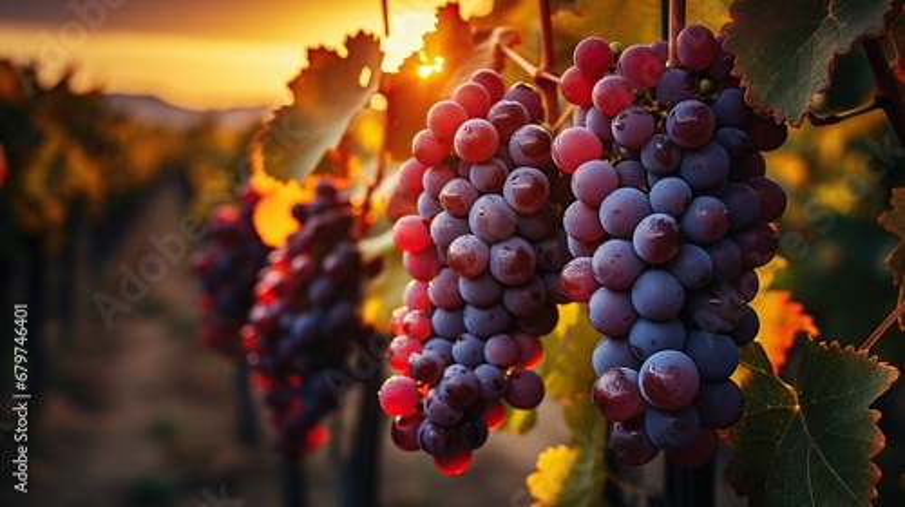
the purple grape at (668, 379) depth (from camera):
47.9 centimetres
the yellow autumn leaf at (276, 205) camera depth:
98.5 centimetres
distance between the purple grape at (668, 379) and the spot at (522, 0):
38.4 centimetres
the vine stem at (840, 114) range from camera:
54.8 centimetres
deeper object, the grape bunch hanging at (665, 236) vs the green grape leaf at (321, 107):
the green grape leaf
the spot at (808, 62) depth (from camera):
51.0 centimetres
